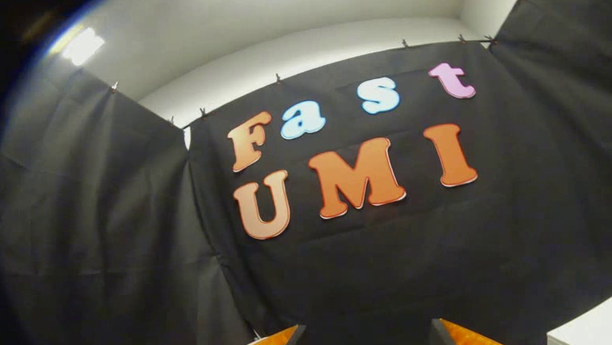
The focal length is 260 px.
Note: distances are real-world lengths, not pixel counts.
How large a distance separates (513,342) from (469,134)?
1.099 m

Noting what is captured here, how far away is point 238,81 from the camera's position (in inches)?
67.61

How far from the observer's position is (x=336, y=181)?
1129 millimetres

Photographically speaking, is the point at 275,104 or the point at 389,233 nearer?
the point at 389,233

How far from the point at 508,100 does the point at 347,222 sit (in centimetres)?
104.1

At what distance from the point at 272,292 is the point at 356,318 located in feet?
1.388

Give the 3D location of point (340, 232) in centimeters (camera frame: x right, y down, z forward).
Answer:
(14.0, 28.8, 105.4)

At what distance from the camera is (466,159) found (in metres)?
0.940

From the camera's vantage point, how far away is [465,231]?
0.851 metres

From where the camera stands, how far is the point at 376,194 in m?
1.041

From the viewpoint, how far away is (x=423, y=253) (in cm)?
89.0

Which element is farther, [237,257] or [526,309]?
[237,257]

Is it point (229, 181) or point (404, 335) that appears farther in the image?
point (229, 181)

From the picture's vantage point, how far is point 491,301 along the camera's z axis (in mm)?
710

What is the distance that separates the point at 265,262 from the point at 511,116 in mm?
1422

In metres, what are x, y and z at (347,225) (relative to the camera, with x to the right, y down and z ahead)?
(0.172, 0.252, 1.049)

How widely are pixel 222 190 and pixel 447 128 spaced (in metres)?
1.185

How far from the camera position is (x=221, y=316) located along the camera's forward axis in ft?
3.611

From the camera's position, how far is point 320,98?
4.308 feet

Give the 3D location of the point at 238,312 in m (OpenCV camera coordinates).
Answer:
(-0.403, 0.799, 1.157)

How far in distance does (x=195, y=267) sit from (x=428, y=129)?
137.2cm
